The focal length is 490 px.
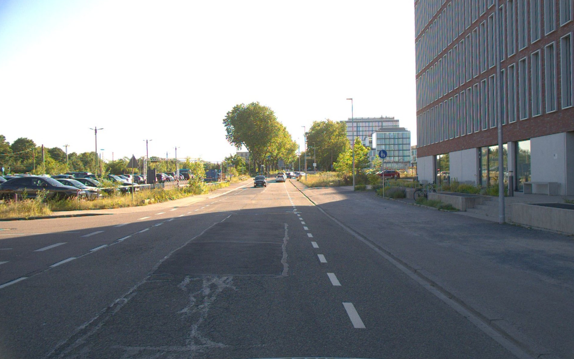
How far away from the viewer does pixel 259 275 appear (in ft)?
25.7

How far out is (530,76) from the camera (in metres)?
24.0

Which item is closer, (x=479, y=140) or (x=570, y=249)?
(x=570, y=249)

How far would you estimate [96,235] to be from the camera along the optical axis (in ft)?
48.2

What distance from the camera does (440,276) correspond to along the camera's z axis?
7.75m

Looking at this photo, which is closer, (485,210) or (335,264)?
(335,264)

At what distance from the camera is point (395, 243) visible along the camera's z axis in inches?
460

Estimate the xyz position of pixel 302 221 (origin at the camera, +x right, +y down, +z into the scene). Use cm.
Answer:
(60, 151, 1858)

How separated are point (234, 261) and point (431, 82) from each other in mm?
37304

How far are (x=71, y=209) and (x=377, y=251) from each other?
20449 millimetres

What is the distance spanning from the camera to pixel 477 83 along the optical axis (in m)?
31.3

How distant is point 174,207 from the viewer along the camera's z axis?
28.4 m

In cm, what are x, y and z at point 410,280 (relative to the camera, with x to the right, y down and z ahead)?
(197, 153, 775)

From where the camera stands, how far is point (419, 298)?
6583 millimetres

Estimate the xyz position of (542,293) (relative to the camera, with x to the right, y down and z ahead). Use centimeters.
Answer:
(334, 142, 635)

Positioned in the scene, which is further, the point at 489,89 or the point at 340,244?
the point at 489,89

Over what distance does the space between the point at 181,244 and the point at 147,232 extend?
4.13 m

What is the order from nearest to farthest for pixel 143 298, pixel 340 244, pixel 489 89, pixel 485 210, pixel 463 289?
pixel 143 298 → pixel 463 289 → pixel 340 244 → pixel 485 210 → pixel 489 89

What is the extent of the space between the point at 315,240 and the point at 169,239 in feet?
12.4

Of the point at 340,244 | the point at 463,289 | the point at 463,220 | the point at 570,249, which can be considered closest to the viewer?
the point at 463,289

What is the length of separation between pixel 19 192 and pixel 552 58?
26856 mm

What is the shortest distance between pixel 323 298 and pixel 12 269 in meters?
6.39

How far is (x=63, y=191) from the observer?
2658 centimetres
